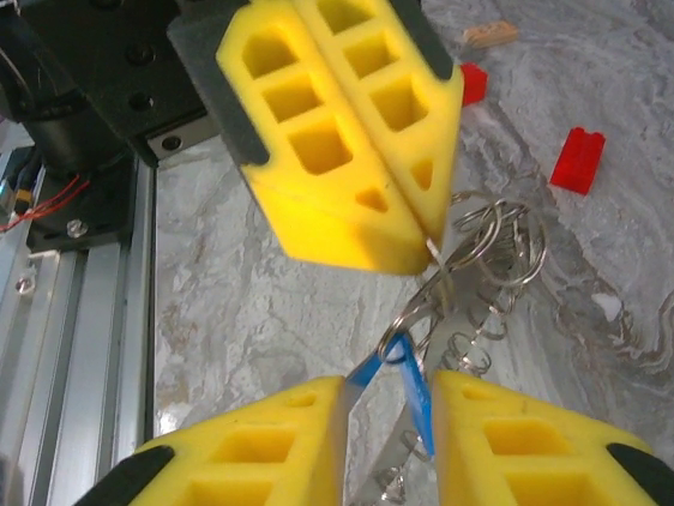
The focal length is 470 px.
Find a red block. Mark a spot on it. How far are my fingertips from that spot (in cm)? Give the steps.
Where the fingertips would meet: pixel (390, 396), depth ≈ 9.3 cm
Red block: pixel (577, 164), depth ≈ 38.6 cm
Ahead = object depth − fingertip depth = 38.6 − 9.3 = 29.3 cm
Right of the fingertips ≈ 15.8 cm
Down from the fingertips ≈ -8.0 cm
Total distance = √(ahead² + right² + down²) = √(29.3² + 15.8² + (-8.0)²) = 34.2 cm
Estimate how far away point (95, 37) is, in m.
0.105
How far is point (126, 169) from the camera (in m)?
0.388
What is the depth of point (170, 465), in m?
0.060
